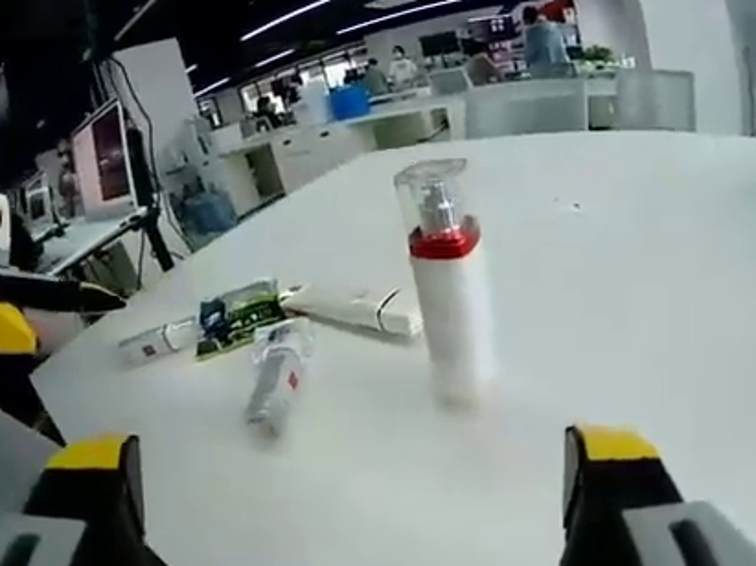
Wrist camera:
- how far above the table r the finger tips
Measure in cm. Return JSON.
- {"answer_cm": 11.2}
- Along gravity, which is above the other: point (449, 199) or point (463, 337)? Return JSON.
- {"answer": "point (449, 199)"}
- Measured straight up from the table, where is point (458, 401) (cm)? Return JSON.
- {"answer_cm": 0.0}
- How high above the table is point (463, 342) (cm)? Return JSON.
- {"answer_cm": 6.0}
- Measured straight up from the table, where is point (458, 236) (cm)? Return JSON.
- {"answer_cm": 12.8}
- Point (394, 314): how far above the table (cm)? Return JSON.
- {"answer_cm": 2.5}
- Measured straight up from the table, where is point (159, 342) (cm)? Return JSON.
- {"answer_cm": 2.0}
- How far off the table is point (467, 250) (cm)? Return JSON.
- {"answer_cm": 12.0}
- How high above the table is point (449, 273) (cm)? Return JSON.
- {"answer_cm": 11.0}
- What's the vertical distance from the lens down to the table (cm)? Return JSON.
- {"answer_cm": 21.7}
